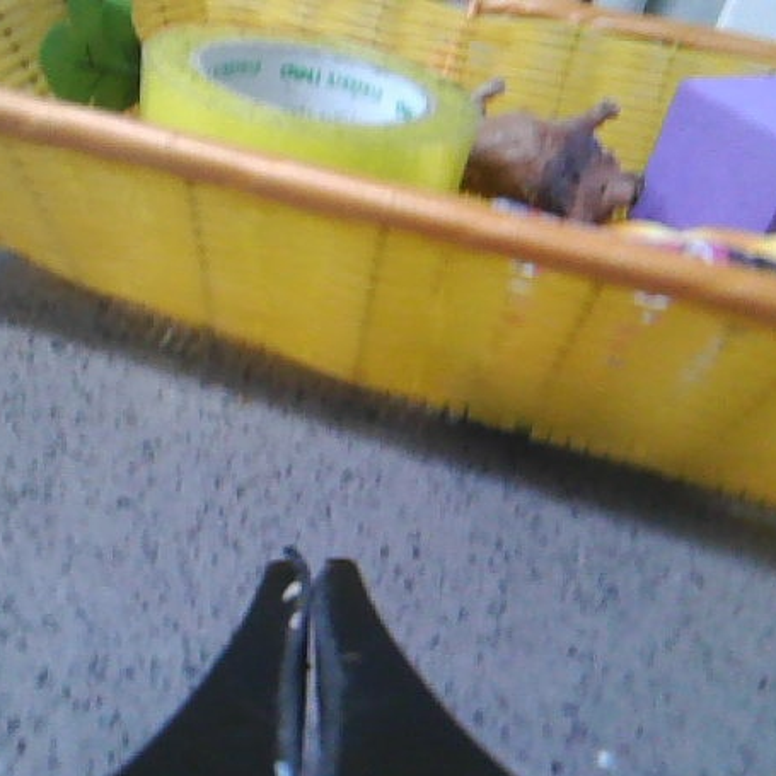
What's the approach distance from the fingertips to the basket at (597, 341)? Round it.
7 centimeters ahead.

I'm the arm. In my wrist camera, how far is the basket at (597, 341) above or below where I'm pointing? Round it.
Just 2 centimeters up.

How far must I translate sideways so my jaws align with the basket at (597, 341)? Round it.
For the basket at (597, 341): 6 centimeters right.

